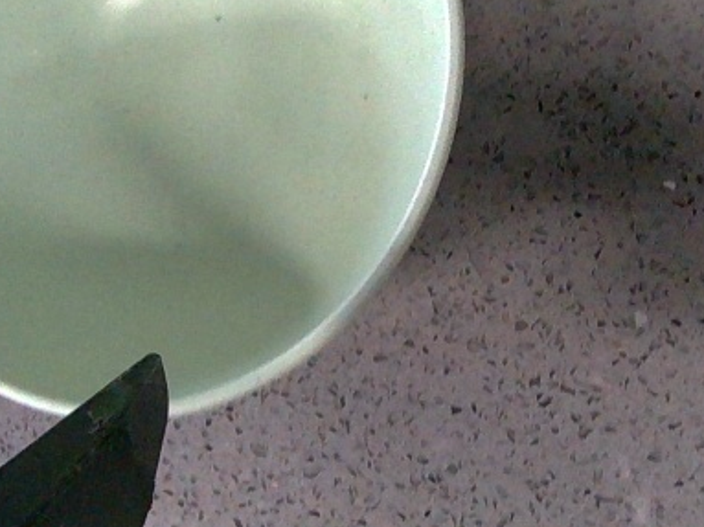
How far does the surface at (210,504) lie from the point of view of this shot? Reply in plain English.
The range from the camera to the surface at (210,504) is 19.7 centimeters.
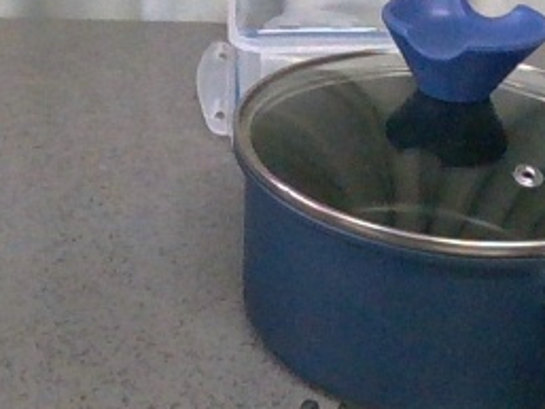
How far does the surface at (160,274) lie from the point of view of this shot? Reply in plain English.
The range from the camera to the surface at (160,274) is 40.6 centimeters.
